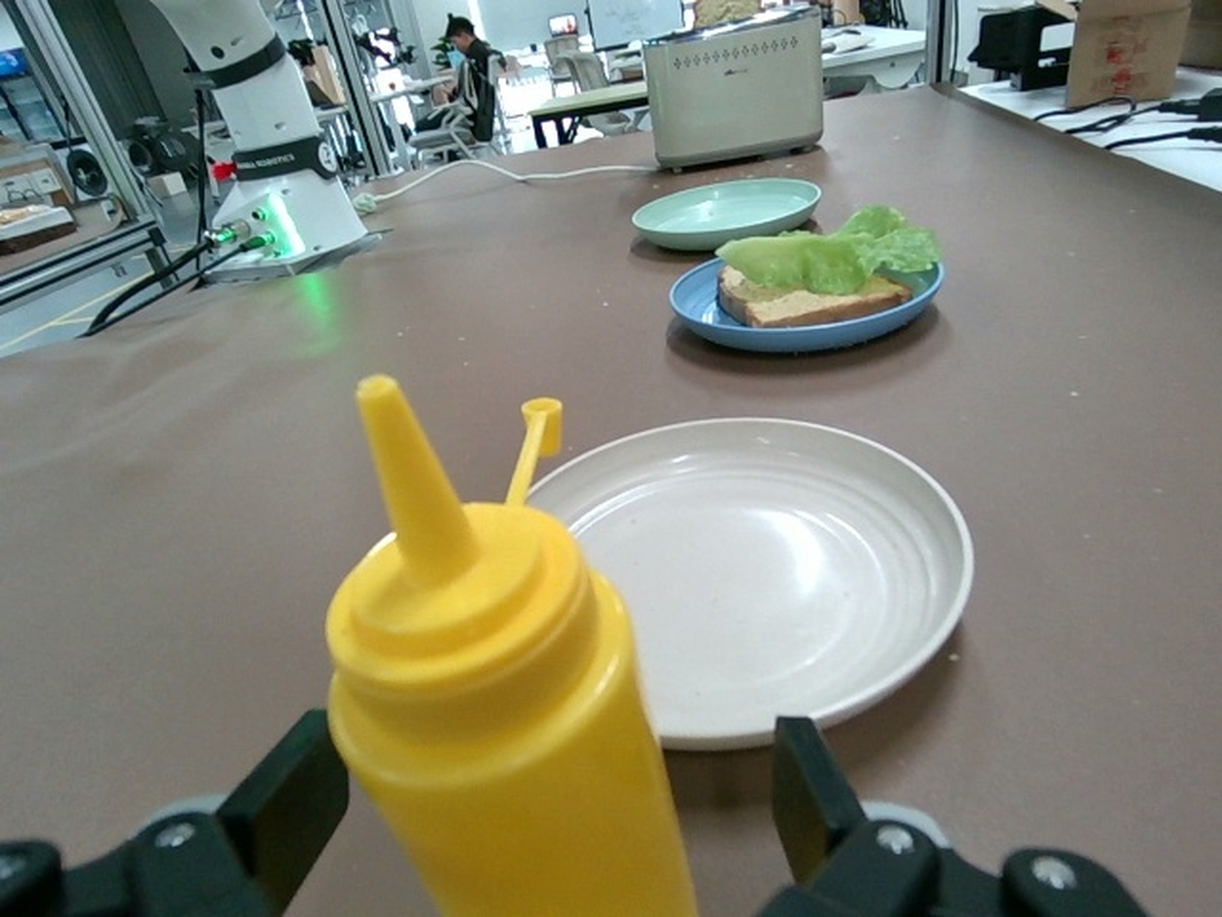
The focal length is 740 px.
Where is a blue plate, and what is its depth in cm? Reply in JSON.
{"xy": [694, 295], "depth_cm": 58.5}
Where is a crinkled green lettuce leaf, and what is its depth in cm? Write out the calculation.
Location: (837, 262)
Edge pixels: (747, 278), (932, 231)
Size in the image = √((932 − 747)² + (278 − 231)²) = 191 px
Real size ≈ 14.6 cm
Distance = focal length × real size ÷ size in the image = 740 × 14.6 ÷ 191 = 56.6 cm
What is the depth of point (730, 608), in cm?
29.9
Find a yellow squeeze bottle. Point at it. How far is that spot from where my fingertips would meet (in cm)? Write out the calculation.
Where the fingertips would meet: at (567, 731), depth ≈ 16.4 cm
Yellow squeeze bottle: at (489, 725), depth ≈ 9.5 cm
Ahead = object depth − fingertip depth = 9.5 − 16.4 = -6.9 cm
Right of the fingertips ≈ -0.5 cm
Down from the fingertips ≈ -2.6 cm
Straight-line distance = √(ahead² + right² + down²) = √((-6.9)² + (-0.5)² + (-2.6)²) = 7.4 cm
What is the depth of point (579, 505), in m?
0.363
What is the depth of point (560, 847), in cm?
10.6
